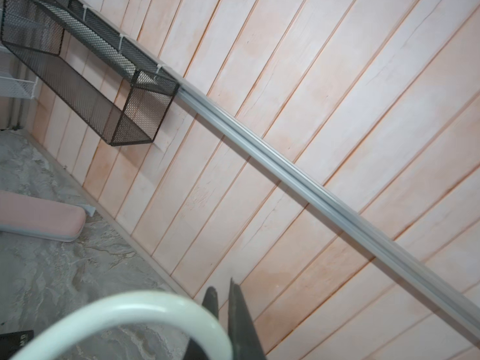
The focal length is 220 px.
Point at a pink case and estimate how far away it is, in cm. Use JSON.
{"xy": [6, 211], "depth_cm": 41.1}
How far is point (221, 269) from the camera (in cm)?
51.1
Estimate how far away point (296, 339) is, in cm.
46.4
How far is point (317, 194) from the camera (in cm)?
36.5
